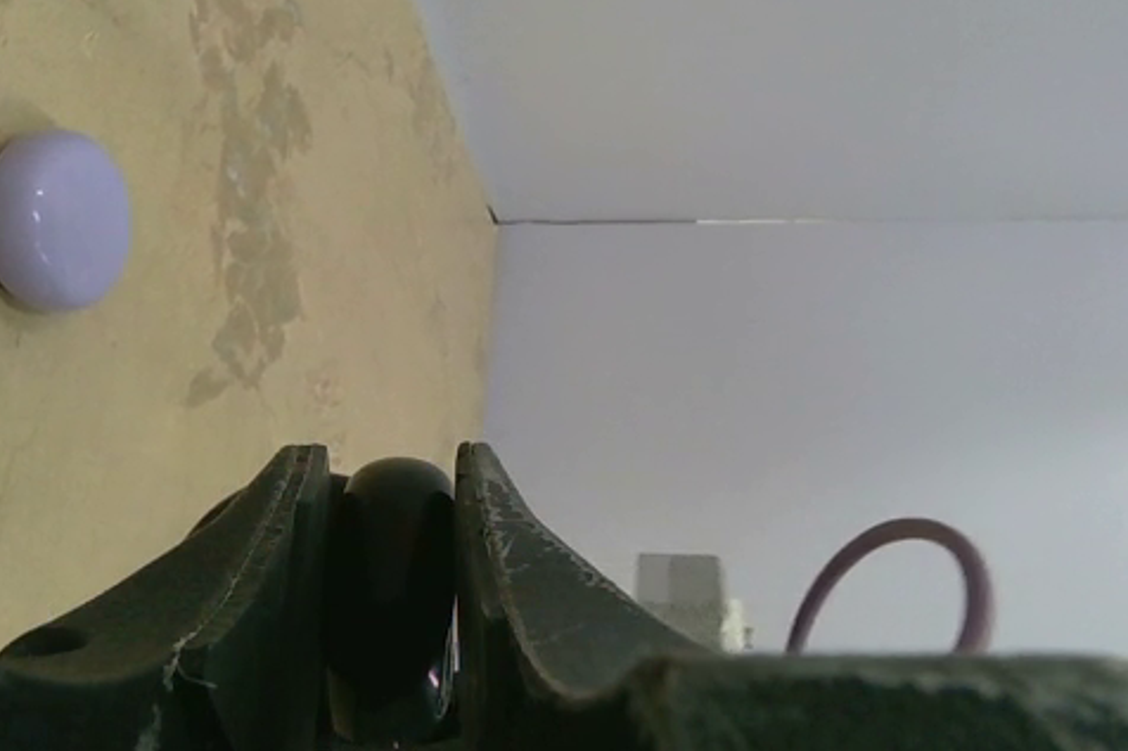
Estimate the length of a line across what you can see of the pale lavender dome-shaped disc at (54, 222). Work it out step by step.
Physical span ≈ 4.8 cm
Edge pixels: (54, 129), (54, 311)
Span in pixels = 311 - 129 = 182 px
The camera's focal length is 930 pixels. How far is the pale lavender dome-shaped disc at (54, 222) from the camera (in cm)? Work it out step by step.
Distance from the camera = focal length * physical span / span in pixels = 930 * 4.8 / 182 = 24.5 cm
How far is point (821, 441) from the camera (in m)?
0.875
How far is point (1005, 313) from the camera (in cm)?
88.2
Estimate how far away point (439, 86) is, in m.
0.729
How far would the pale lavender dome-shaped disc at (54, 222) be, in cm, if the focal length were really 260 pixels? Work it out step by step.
Distance from the camera = focal length * physical span / span in pixels = 260 * 4.8 / 182 = 6.9 cm
